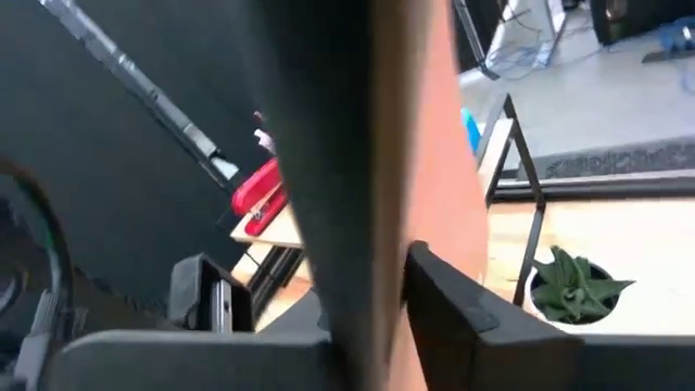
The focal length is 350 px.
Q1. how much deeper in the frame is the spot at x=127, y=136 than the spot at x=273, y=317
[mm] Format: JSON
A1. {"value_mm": 592}

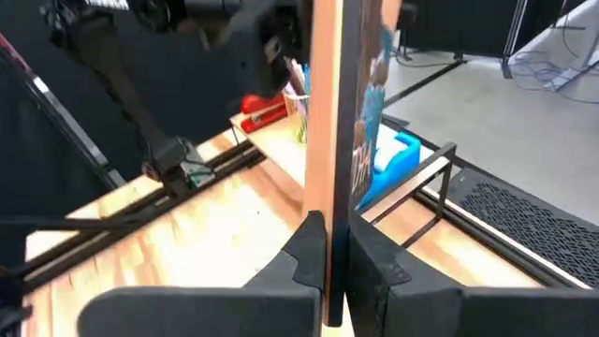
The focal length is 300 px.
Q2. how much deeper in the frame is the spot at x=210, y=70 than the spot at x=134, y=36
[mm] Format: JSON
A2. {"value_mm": 261}

